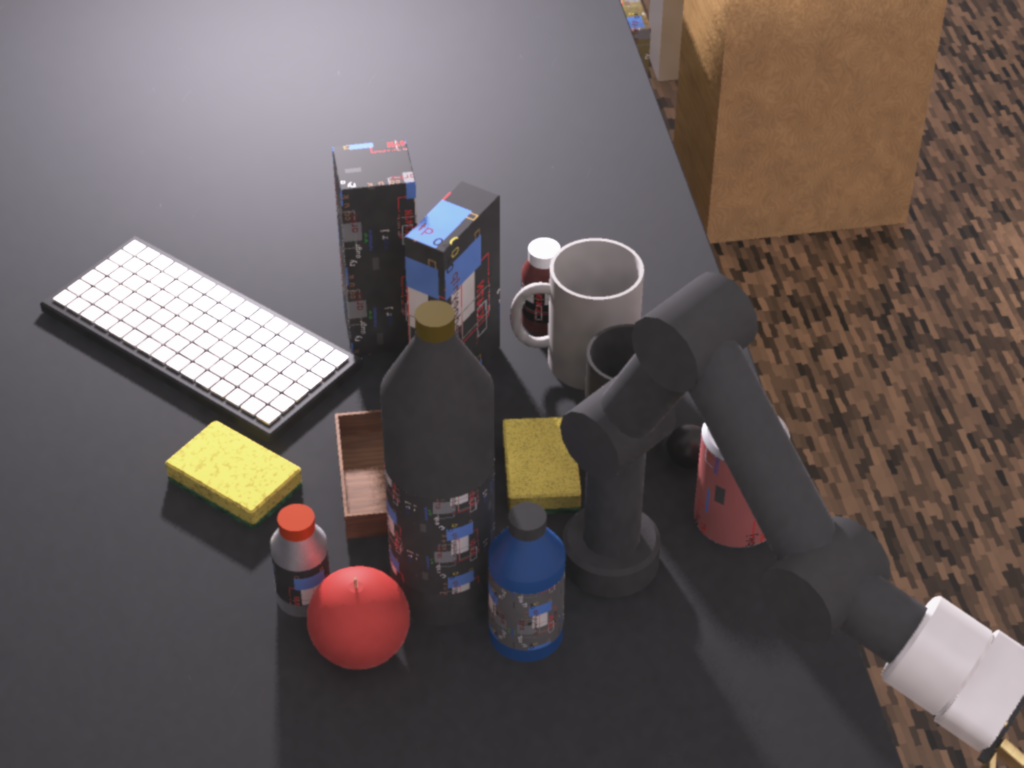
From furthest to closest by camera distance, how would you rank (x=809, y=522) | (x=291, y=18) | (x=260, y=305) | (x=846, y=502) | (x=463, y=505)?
1. (x=846, y=502)
2. (x=291, y=18)
3. (x=260, y=305)
4. (x=463, y=505)
5. (x=809, y=522)

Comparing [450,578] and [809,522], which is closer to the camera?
[809,522]

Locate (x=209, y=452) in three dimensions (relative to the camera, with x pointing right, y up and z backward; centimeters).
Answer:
(-27.0, -6.1, -177.9)

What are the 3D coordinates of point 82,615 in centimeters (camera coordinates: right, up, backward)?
(-36.1, -19.4, -167.5)

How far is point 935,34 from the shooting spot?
3015 mm

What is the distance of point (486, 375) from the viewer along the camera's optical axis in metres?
1.535

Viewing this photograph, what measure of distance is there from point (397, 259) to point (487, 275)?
84 millimetres

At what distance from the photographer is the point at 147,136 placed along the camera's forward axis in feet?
7.069

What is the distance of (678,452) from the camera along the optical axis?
1.777m

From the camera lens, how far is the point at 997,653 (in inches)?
54.88

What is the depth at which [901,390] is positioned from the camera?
2991 millimetres

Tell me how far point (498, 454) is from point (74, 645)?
1.359 ft

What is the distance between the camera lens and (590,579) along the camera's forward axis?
5.500 feet

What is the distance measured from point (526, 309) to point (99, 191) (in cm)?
49.4

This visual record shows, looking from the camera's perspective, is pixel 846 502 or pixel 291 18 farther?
pixel 846 502

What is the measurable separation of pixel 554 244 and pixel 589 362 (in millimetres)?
171

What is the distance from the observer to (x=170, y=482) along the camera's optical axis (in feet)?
5.857
